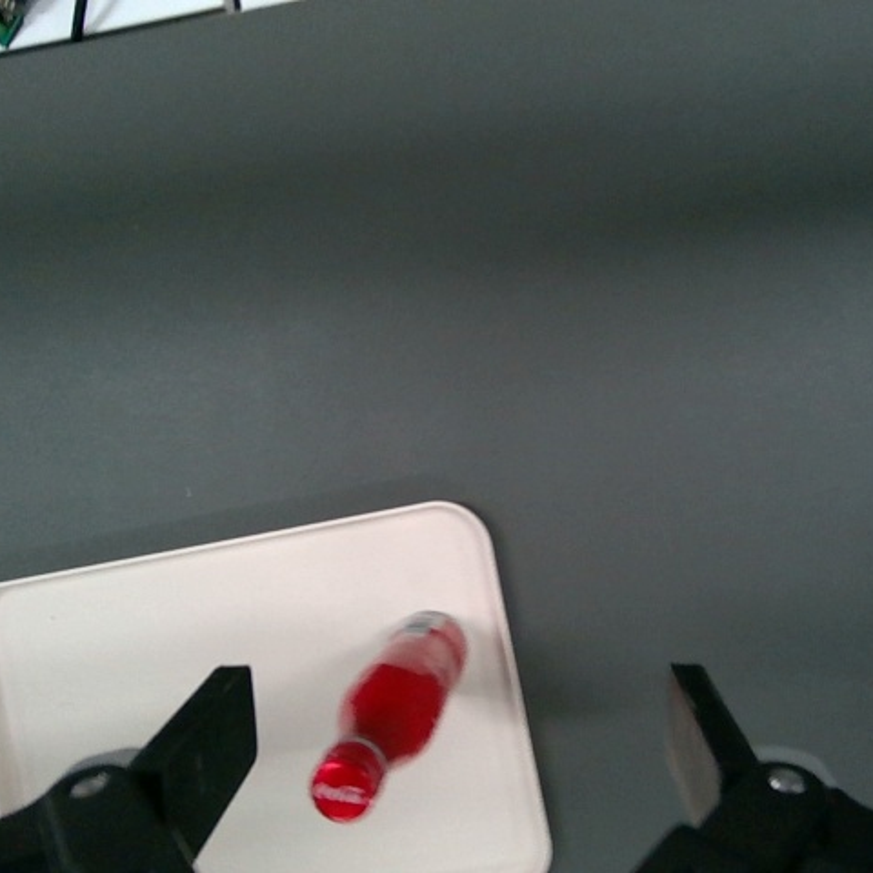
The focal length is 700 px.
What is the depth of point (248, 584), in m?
0.46
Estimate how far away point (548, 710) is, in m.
0.44
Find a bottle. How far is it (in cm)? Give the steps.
Location: (390, 710)
Opposite edges: (351, 686), (423, 745)
Apparent size = √((423 - 351)² + (745 - 686)²) = 93 px
True size ≈ 4.4 cm
Depth = focal length · true size / apparent size = 700 · 4.4 / 93 = 33.1 cm
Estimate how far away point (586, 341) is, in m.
0.44
